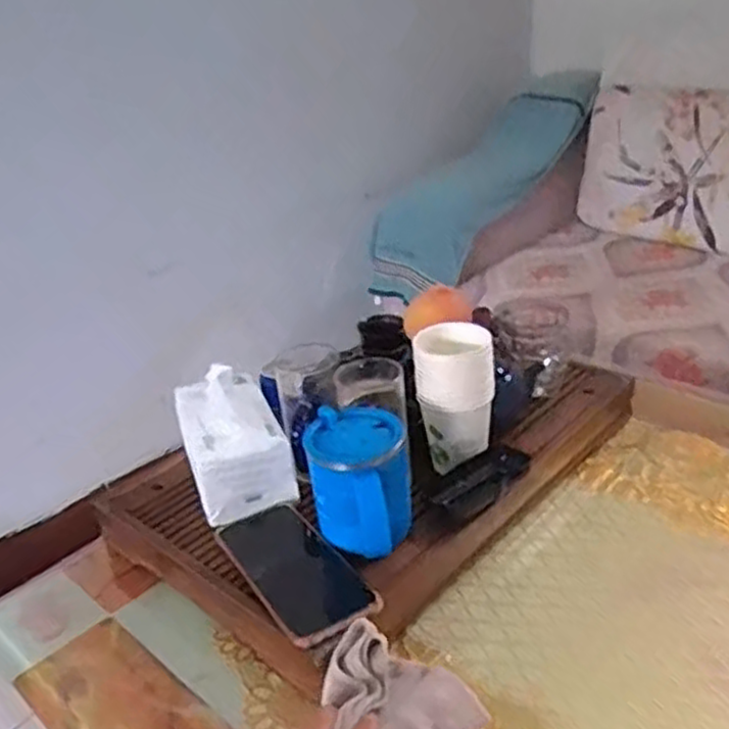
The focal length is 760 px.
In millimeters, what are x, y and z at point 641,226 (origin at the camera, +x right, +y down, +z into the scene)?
(610, -305, 1676)

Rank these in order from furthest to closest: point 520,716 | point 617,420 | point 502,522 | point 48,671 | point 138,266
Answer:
point 138,266
point 617,420
point 502,522
point 48,671
point 520,716

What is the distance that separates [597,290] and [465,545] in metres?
0.919

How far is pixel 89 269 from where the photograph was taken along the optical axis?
1.174 metres

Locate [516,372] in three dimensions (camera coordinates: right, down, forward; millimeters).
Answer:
(160, 8, 802)

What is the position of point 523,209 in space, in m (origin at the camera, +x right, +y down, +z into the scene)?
(0.348, -0.339, 1.668)

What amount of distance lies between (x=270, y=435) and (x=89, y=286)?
647 millimetres

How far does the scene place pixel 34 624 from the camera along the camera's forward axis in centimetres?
71.0

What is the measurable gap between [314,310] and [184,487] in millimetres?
997

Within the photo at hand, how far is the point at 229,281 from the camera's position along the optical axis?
147.6 cm

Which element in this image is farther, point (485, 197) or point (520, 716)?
point (485, 197)

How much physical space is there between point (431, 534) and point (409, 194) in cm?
107.9

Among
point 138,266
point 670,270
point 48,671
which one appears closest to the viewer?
point 48,671

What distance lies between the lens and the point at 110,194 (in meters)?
1.070

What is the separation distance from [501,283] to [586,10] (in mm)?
933

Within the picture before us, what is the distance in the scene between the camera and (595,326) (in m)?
1.374

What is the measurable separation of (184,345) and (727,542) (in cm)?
108.7

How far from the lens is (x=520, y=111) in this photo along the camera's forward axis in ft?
5.636

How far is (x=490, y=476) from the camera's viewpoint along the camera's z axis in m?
0.728

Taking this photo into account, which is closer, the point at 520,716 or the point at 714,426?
the point at 520,716

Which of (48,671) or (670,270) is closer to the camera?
(48,671)

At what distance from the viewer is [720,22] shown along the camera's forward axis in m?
1.923

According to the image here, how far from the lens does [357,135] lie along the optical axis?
55.22 inches
